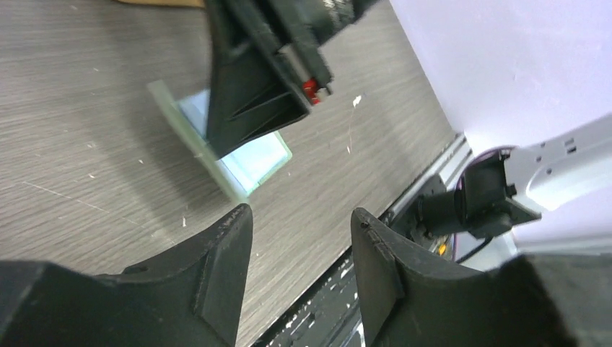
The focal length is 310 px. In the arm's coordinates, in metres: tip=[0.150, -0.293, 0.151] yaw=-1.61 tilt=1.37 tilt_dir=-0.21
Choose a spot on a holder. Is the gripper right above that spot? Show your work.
Holder: at (252, 155)
Spot straight below the gripper: (191, 254)
Gap right in the picture ≈ 0.037 m
Gap up in the picture ≈ 0.095 m
Picture right, in the arm's axes = (cos(yaw), sin(yaw)) = (cos(-1.61), sin(-1.61)) = (-0.039, -0.999)
Picture up, in the arm's axes = (-sin(yaw), cos(yaw)) = (0.999, -0.039)
Move = gap right × picture right + gap up × picture up = 0.037 × (-0.039, -0.999) + 0.095 × (0.999, -0.039) = (0.093, -0.041) m
Goal = tip + move = (0.150, -0.293) + (0.093, -0.041) = (0.243, -0.334) m
Distance to move = √(0.093² + (-0.041)²) = 0.102 m
Lined up (within 0.02 m)? 0.102 ≥ 0.02, so no
